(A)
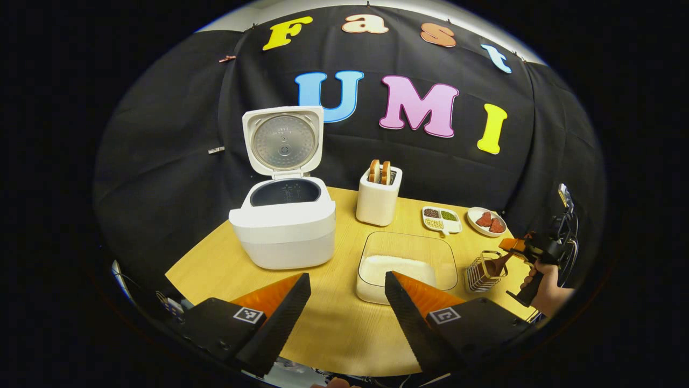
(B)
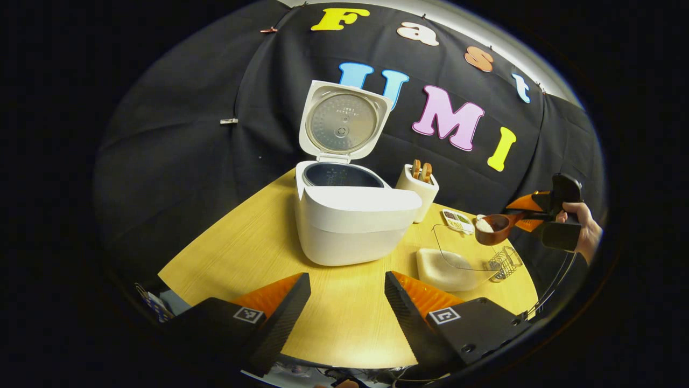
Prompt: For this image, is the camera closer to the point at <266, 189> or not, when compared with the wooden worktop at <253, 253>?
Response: Nope

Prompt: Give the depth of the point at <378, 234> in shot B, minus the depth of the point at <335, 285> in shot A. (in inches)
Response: -2.5

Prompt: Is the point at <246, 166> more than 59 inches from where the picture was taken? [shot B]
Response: Nope

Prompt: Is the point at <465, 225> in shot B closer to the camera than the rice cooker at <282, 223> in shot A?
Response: Nope

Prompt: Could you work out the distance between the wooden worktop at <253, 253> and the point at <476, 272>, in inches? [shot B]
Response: 23.8

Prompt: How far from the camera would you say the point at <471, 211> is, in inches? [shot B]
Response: 32.4

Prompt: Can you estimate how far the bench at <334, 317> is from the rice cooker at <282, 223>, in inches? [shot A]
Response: 9.6

